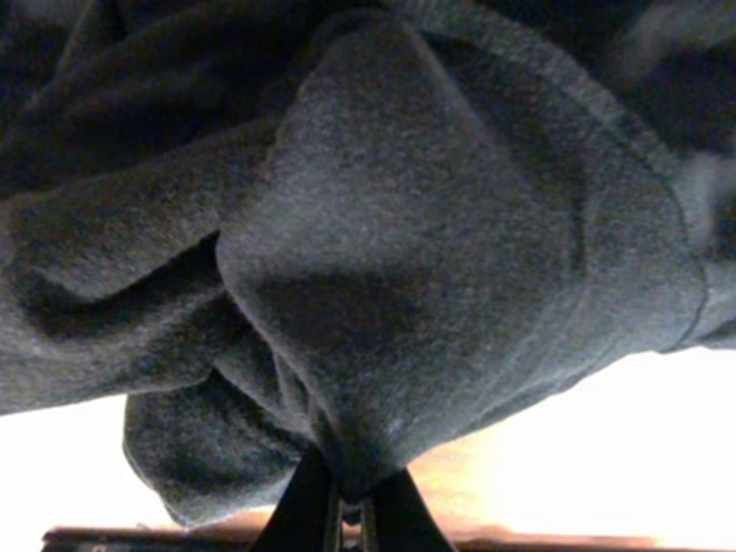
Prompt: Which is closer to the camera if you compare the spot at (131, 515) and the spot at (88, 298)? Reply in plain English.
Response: Going with the spot at (88, 298).

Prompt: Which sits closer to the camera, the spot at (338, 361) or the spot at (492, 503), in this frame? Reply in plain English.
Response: The spot at (338, 361), it seems.

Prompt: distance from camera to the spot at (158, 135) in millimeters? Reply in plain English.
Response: It's roughly 135 millimeters from the lens.

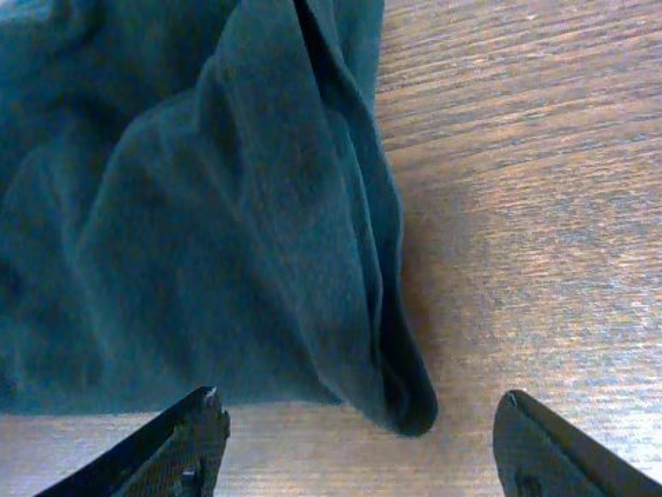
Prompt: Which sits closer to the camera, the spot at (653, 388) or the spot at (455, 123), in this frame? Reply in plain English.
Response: The spot at (653, 388), it seems.

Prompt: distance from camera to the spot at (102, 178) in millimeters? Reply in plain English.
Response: It's roughly 146 millimeters from the lens.

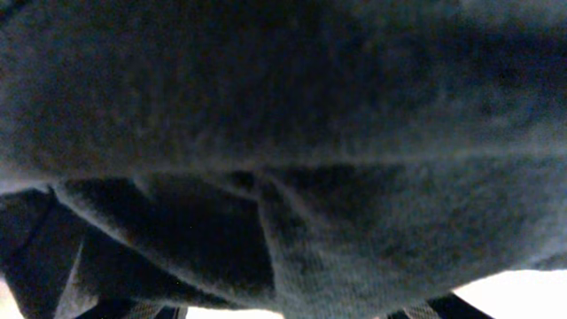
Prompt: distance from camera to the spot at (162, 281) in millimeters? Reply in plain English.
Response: It's roughly 68 millimeters from the lens.

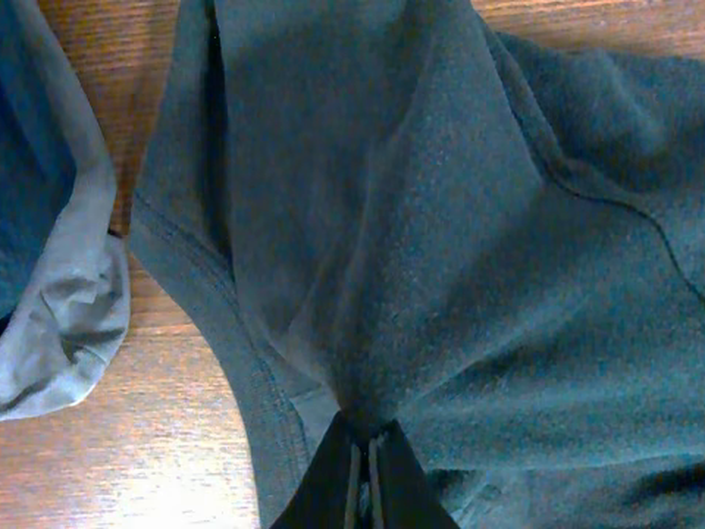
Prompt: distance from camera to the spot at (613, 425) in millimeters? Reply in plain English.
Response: It's roughly 165 millimeters from the lens.

